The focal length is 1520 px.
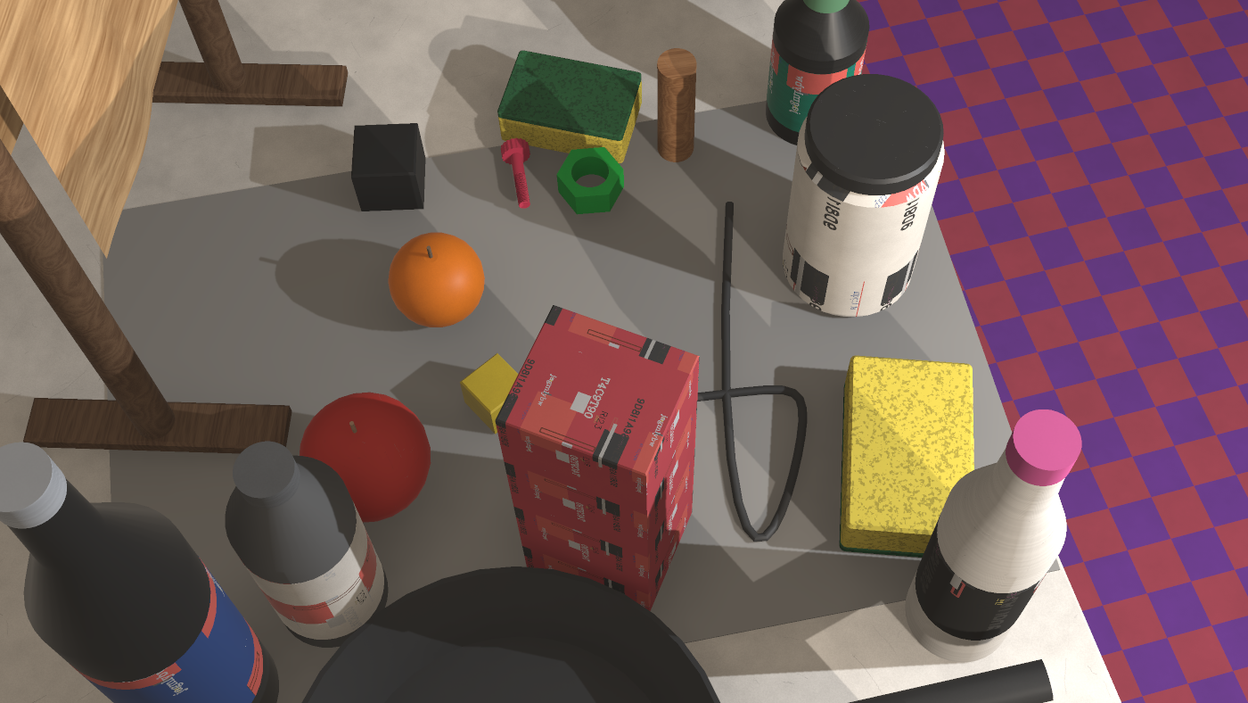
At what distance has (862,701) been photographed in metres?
0.795

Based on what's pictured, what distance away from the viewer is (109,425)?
3.048 ft

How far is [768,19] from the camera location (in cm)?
109.0

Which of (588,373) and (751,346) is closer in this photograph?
(588,373)

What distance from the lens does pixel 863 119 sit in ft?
2.817

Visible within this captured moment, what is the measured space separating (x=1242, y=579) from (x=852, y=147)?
971 mm

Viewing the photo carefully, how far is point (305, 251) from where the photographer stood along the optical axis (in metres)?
1.001

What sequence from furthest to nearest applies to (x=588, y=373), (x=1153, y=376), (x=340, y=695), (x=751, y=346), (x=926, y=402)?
(x=1153, y=376)
(x=751, y=346)
(x=926, y=402)
(x=340, y=695)
(x=588, y=373)

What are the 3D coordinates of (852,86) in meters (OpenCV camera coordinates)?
(0.131, -0.152, 0.870)

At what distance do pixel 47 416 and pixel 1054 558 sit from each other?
600mm

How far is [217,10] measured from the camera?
99.0 cm

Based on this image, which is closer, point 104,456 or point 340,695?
point 340,695

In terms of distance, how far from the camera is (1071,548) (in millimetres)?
1610

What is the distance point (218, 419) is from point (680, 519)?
292 millimetres

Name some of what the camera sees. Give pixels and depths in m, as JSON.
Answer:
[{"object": "cylinder", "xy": [676, 104], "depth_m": 0.974}, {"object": "bottle", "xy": [304, 544], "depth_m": 0.757}]

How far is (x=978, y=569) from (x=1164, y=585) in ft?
3.094

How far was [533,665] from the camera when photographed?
859 mm

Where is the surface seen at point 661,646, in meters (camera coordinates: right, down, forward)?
(0.021, 0.161, 0.830)
